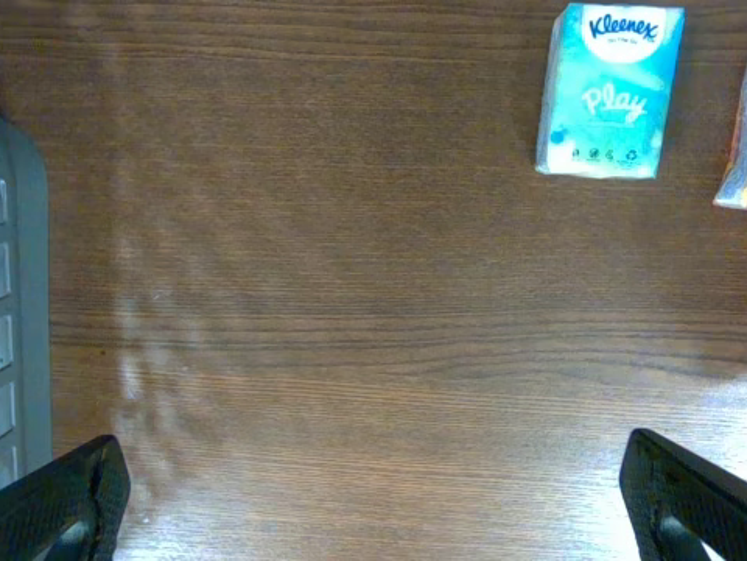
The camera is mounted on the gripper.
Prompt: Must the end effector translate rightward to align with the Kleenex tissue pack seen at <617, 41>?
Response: Yes.

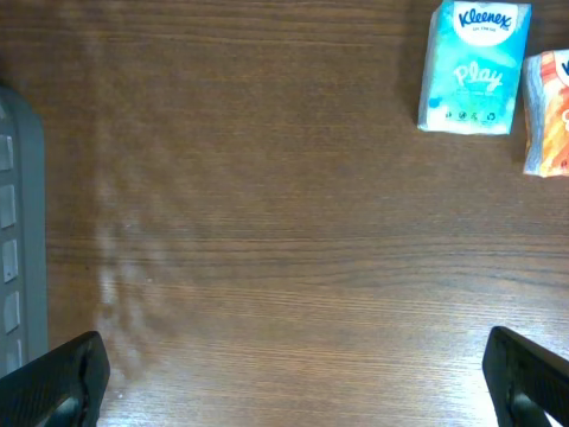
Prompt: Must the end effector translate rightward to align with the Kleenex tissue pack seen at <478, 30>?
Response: Yes.

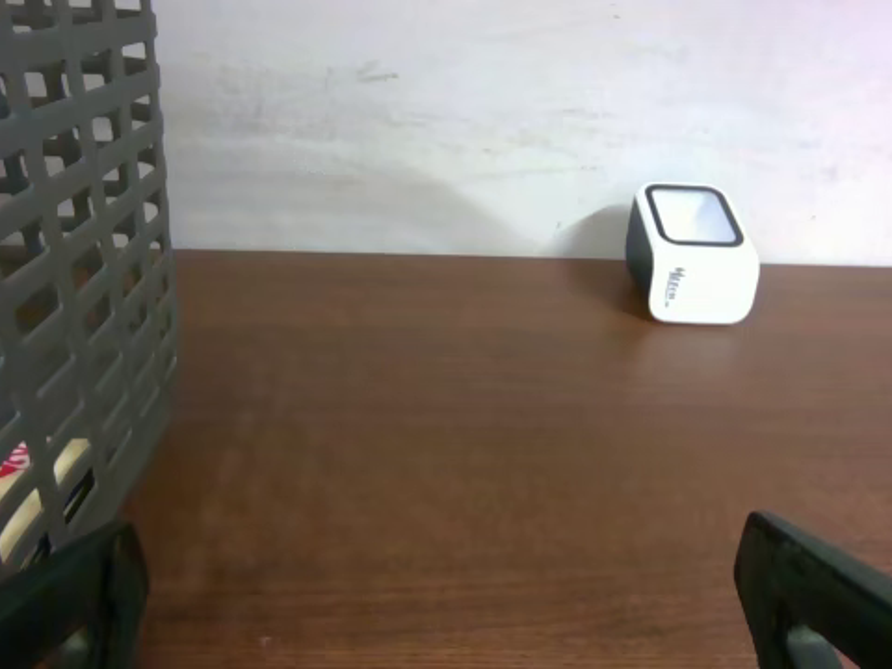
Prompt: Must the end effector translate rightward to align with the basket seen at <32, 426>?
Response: No.

